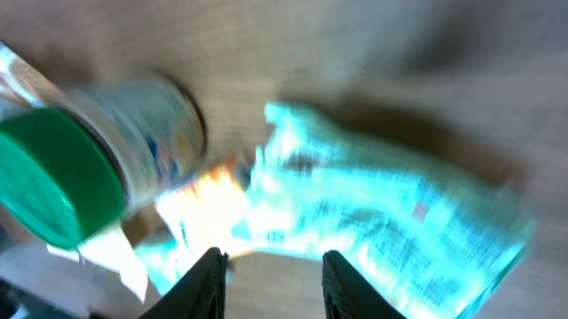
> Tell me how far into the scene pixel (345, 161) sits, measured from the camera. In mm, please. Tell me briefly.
Close to 116 millimeters.
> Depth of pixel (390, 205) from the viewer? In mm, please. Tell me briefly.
It's 114 millimeters away.
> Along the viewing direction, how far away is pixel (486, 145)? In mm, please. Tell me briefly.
Around 116 millimeters.
